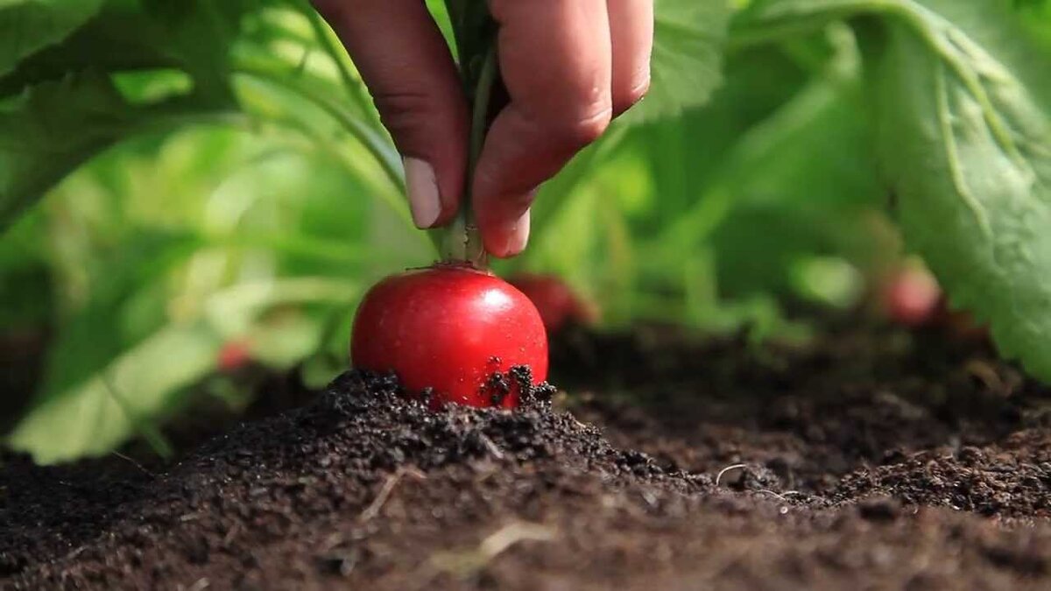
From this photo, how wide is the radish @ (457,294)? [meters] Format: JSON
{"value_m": 0.031}
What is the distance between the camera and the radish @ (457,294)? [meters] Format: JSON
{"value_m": 0.330}
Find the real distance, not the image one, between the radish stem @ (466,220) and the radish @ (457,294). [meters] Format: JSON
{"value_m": 0.017}
